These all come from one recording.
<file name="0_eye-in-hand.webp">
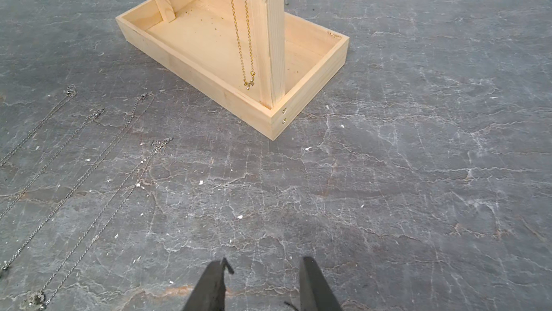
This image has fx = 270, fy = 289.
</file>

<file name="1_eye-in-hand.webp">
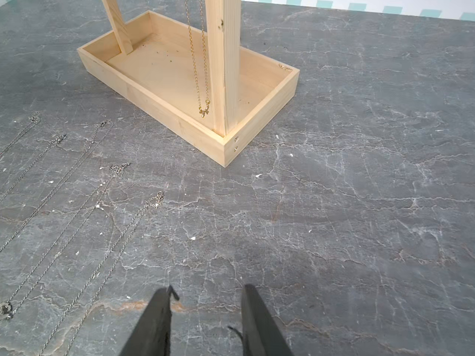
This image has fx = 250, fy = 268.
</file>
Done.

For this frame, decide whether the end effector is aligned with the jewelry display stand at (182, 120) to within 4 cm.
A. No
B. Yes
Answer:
B
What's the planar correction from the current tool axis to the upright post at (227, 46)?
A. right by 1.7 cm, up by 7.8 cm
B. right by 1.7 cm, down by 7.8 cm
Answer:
A
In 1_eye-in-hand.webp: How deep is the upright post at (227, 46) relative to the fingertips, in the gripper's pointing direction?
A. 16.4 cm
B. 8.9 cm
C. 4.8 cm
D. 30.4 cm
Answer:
A
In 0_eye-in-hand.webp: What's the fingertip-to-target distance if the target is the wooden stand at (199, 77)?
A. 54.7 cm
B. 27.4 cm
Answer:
B
